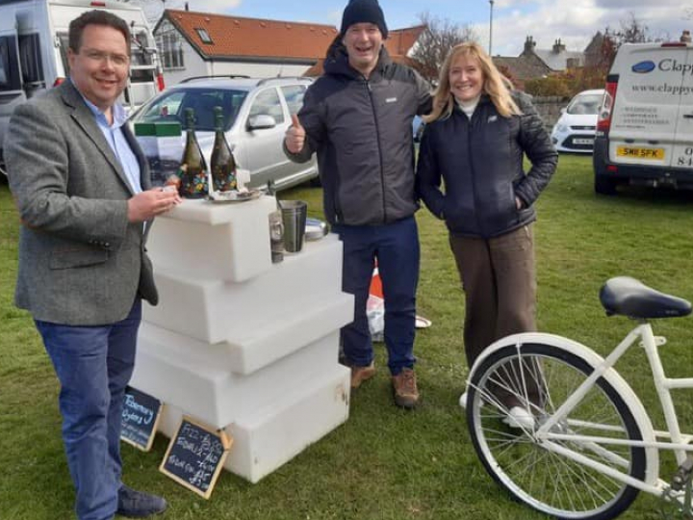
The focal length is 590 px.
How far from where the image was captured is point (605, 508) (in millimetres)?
2265

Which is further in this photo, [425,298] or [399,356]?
[425,298]

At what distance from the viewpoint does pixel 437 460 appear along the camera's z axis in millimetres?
2800

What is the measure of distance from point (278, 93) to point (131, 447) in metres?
5.83

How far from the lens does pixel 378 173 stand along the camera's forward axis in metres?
2.99

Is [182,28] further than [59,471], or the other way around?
[182,28]

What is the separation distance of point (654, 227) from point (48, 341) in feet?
22.3

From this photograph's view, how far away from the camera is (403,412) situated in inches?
126

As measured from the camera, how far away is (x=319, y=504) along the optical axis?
254 cm

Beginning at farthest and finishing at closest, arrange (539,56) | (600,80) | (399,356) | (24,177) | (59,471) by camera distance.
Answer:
1. (539,56)
2. (600,80)
3. (399,356)
4. (59,471)
5. (24,177)

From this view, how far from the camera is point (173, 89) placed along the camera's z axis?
7.76m

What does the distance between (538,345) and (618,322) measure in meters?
2.32

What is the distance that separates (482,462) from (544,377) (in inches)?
18.6

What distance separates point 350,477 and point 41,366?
2.26 metres

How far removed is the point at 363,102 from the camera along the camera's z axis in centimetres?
297

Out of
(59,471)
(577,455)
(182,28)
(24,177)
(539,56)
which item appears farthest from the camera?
(539,56)

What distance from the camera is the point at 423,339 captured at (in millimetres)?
4121

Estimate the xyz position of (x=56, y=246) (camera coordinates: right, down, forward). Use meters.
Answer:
(-0.92, -0.04, 1.87)

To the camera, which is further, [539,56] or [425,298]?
[539,56]

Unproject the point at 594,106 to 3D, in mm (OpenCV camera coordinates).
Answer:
(5627, -3485, 13322)

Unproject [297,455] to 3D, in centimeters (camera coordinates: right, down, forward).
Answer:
(-24, 95, 288)

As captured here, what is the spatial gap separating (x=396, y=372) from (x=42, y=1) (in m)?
8.22

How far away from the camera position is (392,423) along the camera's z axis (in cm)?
311
